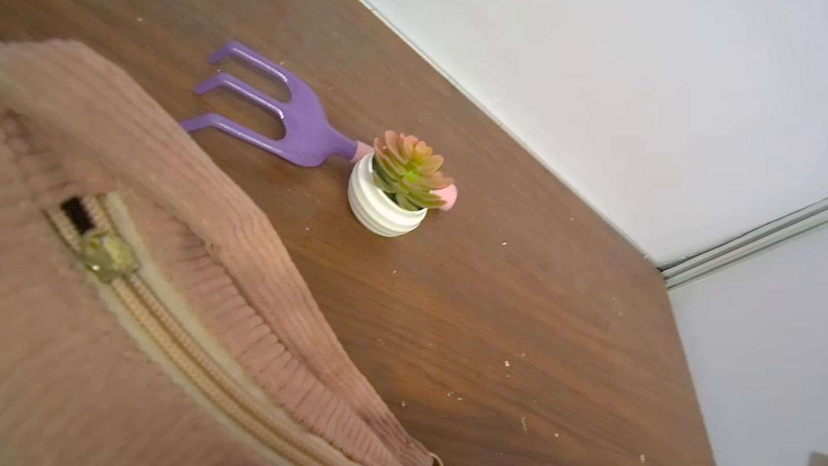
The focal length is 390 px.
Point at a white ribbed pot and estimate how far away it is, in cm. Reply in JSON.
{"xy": [383, 218], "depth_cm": 29.1}
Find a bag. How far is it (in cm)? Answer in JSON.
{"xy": [121, 263], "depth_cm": 9.8}
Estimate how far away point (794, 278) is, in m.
0.642
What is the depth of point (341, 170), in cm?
31.9
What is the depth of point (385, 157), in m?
0.280
